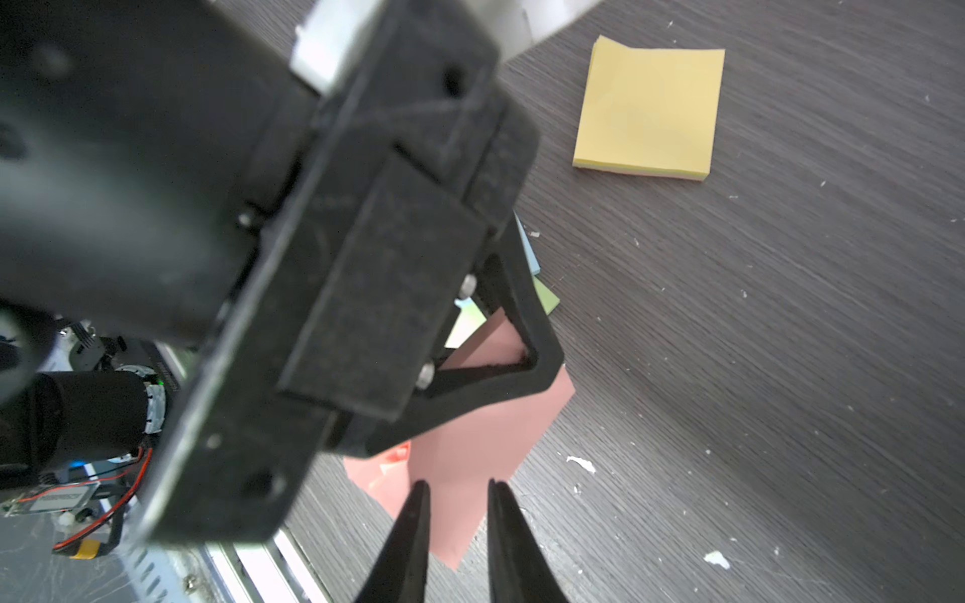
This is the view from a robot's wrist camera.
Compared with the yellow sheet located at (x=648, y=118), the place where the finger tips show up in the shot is lower.
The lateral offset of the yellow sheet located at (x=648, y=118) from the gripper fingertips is 0.109 m right.
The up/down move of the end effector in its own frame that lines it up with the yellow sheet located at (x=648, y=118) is 0.091 m up.
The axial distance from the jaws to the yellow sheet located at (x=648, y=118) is 0.167 m.
